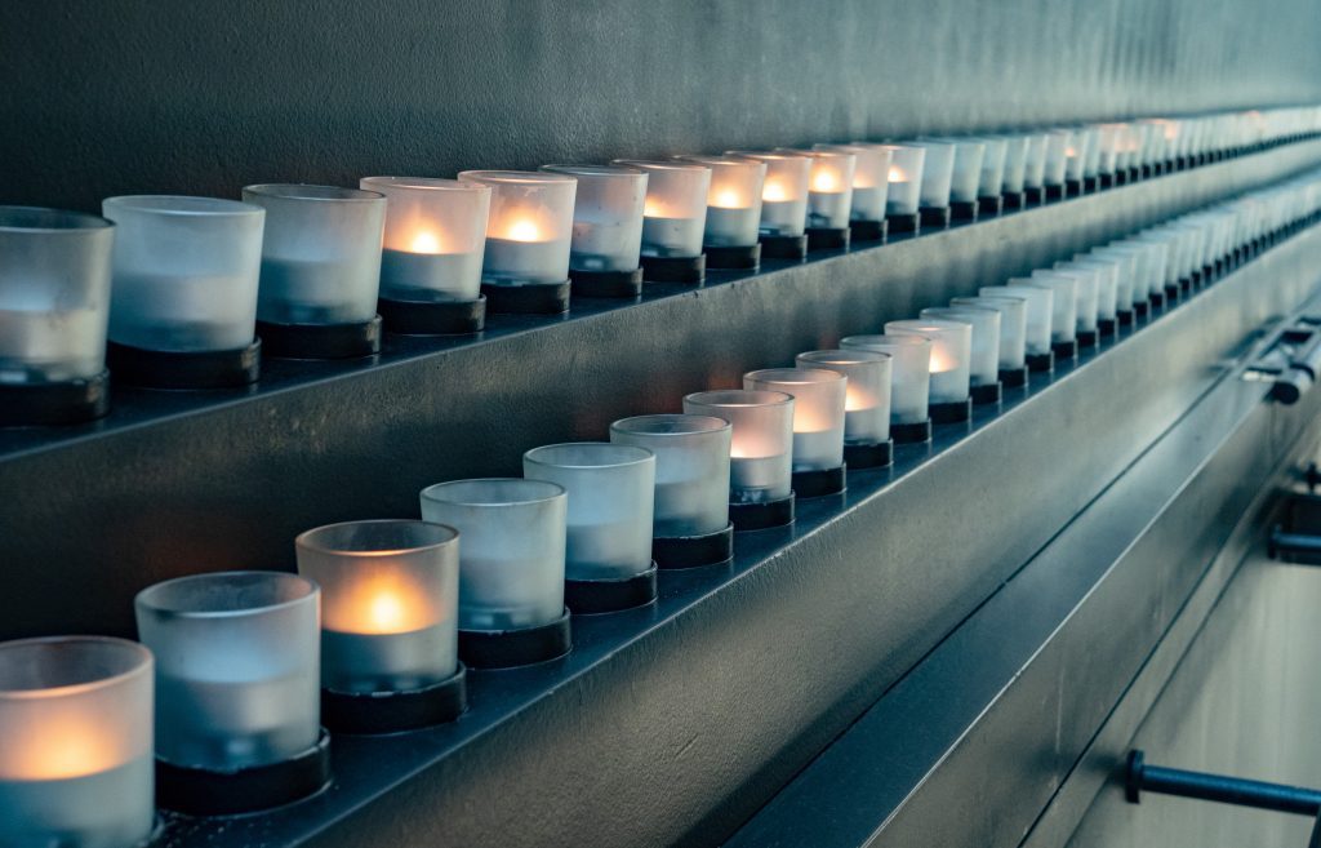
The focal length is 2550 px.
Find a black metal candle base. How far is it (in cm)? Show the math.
Position in the image: (243, 784)
Edge pixels: (156, 797), (329, 772)
Size in the image = √((329 - 156)² + (797 - 772)²) = 175 px
Real size ≈ 5.8 cm
Distance from the camera = focal length · real size / size in the image = 2550 · 5.8 / 175 = 84.5 cm
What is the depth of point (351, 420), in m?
1.02
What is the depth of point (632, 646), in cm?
105.5
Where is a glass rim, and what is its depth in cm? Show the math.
Position in the image: (226, 613)
Edge pixels: (133, 602), (320, 589)
Size in the image = √((320 - 133)² + (602 - 589)²) = 187 px
Real size ≈ 6.3 cm
Distance from the camera = focal length · real size / size in the image = 2550 · 6.3 / 187 = 85.9 cm
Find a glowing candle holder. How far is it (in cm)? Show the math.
Position in the image: (236, 691)
Edge pixels: (226, 572), (244, 809)
Size in the image = √((244 - 226)² + (809 - 572)²) = 238 px
Real size ≈ 7.9 cm
Distance from the camera = focal length · real size / size in the image = 2550 · 7.9 / 238 = 84.6 cm
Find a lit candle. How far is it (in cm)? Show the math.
Position in the image: (385, 603)
Edge pixels: (369, 522), (401, 689)
Size in the image = √((401 - 369)² + (689 - 522)²) = 170 px
Real size ≈ 6.2 cm
Distance from the camera = focal length · real size / size in the image = 2550 · 6.2 / 170 = 93.0 cm
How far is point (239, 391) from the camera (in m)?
0.92
